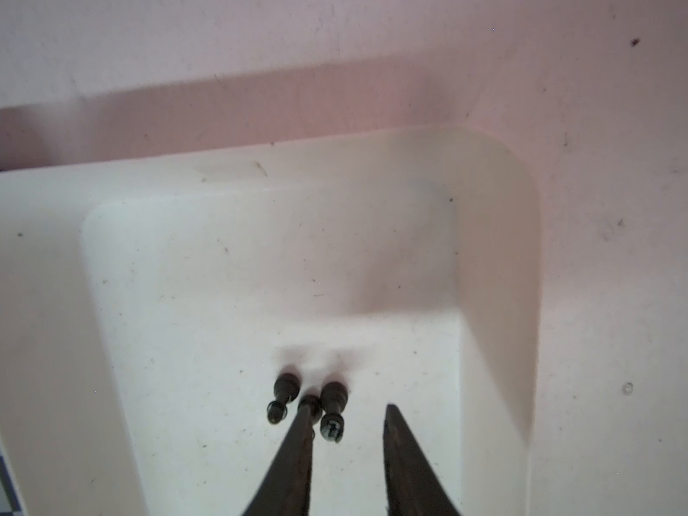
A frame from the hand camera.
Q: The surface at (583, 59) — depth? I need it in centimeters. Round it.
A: 11
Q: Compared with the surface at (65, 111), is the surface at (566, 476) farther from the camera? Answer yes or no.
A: yes
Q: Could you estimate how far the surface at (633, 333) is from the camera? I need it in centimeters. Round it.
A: 13
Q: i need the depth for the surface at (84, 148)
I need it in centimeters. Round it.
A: 12
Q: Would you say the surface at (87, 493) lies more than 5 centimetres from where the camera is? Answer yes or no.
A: yes
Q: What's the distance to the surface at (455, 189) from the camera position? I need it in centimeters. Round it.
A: 12
